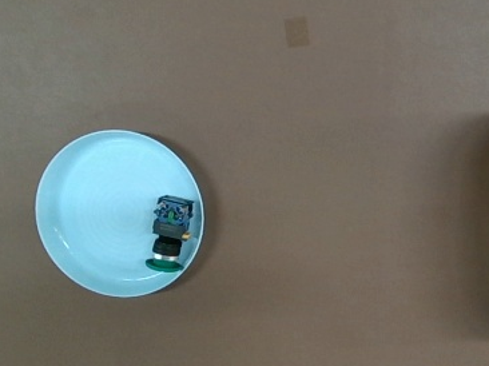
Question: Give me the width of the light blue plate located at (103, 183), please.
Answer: about 0.185 meters

